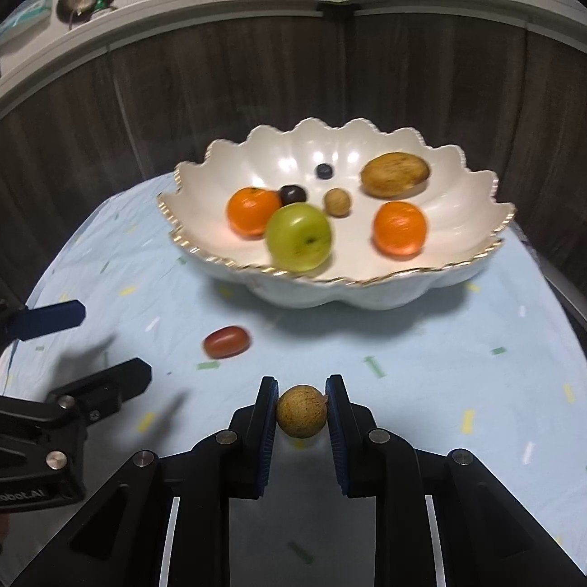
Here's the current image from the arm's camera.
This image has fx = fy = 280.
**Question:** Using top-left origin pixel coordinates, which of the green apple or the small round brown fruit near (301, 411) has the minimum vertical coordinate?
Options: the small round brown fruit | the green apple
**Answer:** the green apple

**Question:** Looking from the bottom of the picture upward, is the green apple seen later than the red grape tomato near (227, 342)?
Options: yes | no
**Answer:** yes

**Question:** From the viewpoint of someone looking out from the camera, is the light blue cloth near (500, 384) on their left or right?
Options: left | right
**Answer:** right

